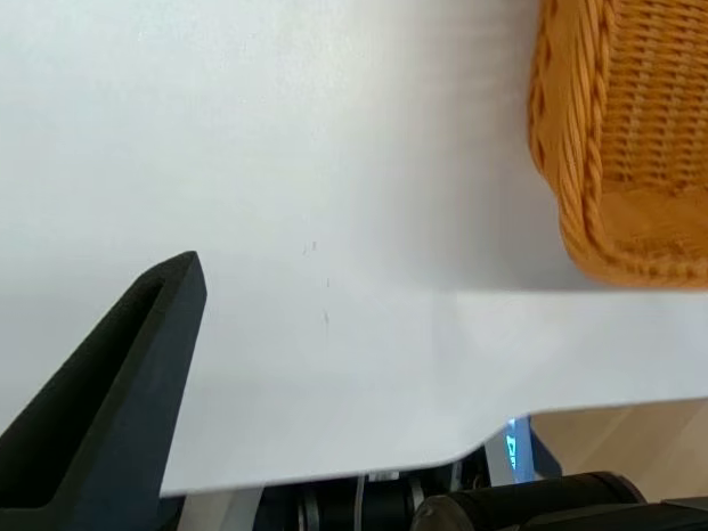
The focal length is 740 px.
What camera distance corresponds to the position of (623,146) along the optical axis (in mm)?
376

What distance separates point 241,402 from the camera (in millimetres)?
344

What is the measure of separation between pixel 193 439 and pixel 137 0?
0.614 feet

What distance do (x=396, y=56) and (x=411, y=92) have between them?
0.018 m

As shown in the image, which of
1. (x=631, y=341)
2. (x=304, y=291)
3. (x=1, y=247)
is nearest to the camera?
(x=1, y=247)

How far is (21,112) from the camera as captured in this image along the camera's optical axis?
0.982 ft

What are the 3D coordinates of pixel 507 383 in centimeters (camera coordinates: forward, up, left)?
(38.9, -6.4, -8.4)

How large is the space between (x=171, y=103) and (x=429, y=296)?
14.8cm

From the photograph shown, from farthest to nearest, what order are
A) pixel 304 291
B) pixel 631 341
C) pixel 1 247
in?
pixel 631 341
pixel 304 291
pixel 1 247

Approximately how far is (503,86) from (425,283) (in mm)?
105

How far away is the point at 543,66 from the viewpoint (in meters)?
0.346

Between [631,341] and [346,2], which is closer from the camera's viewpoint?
[346,2]

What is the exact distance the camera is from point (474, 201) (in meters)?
0.367

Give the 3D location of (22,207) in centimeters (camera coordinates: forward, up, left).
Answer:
(30.4, 2.2, 12.9)

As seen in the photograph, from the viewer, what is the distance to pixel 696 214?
363 mm

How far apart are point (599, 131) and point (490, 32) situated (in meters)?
0.096

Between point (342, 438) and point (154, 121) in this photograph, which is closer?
point (154, 121)

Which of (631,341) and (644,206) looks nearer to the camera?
(644,206)

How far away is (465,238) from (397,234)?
0.123ft

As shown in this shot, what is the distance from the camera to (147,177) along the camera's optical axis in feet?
1.040

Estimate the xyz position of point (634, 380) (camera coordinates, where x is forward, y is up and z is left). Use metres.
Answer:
(0.418, -0.068, -0.166)

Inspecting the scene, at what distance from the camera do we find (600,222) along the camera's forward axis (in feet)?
0.980

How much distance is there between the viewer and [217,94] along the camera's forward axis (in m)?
0.321
